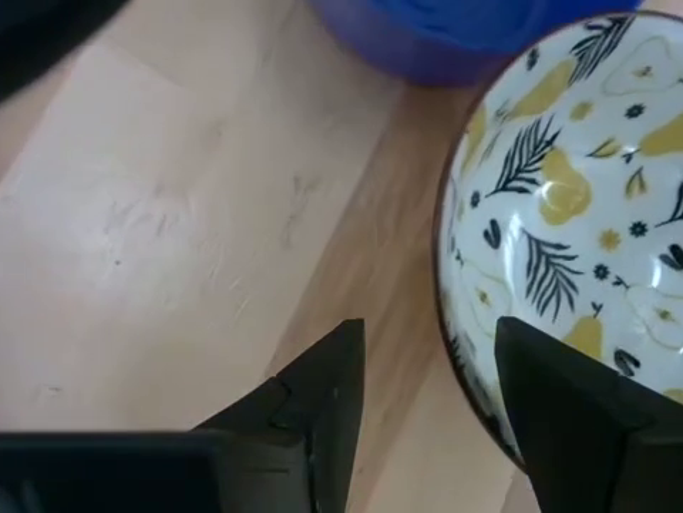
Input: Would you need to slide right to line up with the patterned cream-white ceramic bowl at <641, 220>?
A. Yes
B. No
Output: A. Yes
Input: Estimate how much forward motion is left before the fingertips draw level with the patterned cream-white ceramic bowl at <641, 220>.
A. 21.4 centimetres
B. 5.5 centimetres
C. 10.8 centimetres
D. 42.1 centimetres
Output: B. 5.5 centimetres
